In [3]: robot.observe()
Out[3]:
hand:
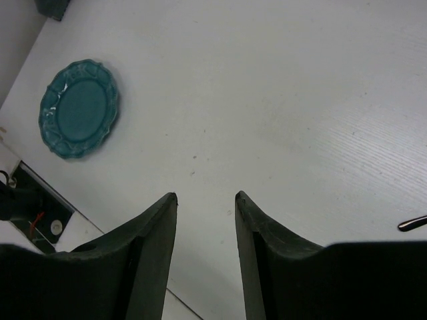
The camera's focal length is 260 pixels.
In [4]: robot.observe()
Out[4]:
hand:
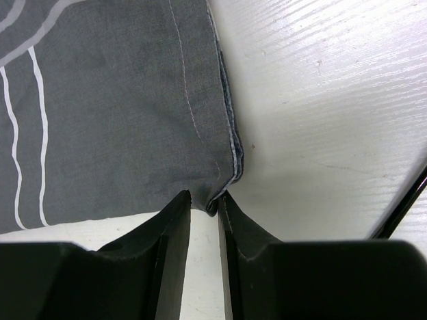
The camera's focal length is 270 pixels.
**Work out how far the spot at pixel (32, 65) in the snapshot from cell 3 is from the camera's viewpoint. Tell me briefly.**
Approximately 0.622 meters.

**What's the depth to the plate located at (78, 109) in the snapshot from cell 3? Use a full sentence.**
The plate located at (78, 109) in the snapshot from cell 3 sits about 0.538 meters away.

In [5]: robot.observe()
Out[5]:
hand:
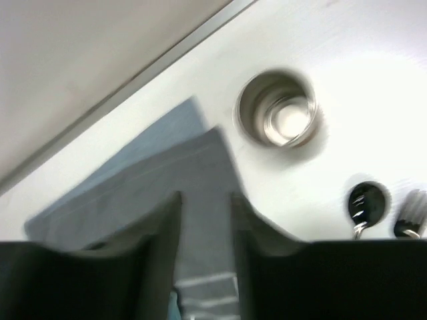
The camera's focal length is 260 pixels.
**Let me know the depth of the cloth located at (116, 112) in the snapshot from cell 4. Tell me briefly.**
I'd say 0.193 meters.

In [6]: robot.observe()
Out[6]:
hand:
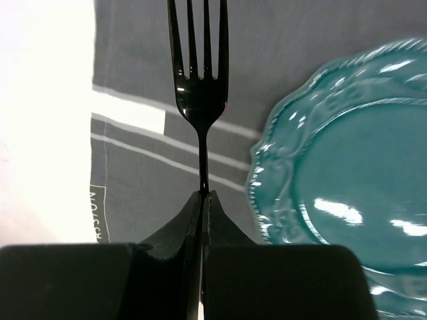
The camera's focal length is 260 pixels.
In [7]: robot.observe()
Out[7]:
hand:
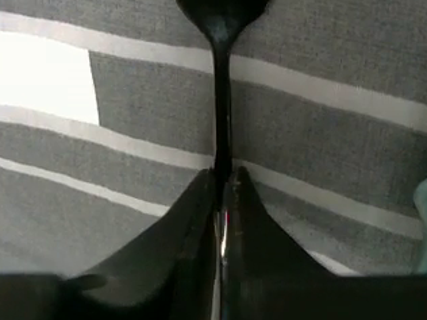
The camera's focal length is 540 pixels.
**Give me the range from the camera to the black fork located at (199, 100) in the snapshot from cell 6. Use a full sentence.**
The camera is 0.119 meters from the black fork located at (199, 100) in the snapshot from cell 6.

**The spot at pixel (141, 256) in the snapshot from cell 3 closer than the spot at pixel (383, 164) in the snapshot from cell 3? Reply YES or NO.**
YES

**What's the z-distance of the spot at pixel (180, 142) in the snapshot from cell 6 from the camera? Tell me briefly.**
It's roughly 0.253 meters from the lens.

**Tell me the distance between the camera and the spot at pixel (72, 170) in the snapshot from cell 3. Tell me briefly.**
0.531 meters.

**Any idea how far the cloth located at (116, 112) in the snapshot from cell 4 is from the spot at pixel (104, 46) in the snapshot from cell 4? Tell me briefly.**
It comes to 0.043 meters.

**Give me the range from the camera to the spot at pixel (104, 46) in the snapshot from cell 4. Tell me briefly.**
Roughly 0.177 meters from the viewpoint.

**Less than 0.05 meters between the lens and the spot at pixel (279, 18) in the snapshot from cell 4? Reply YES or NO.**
NO

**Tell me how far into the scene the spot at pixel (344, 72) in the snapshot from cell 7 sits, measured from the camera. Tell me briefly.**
Roughly 0.115 meters from the viewpoint.

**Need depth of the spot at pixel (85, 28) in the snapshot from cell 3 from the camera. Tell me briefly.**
About 0.576 meters.

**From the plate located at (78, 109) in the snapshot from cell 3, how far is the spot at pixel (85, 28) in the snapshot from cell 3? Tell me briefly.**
Straight line: 0.189 meters.

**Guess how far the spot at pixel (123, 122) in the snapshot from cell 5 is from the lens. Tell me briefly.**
Somewhere near 0.459 meters.

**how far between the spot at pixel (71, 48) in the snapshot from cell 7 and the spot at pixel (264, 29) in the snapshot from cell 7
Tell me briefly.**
0.059 meters

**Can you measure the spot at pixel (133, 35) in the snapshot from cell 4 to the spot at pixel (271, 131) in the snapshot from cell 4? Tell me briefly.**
They're about 0.103 meters apart.

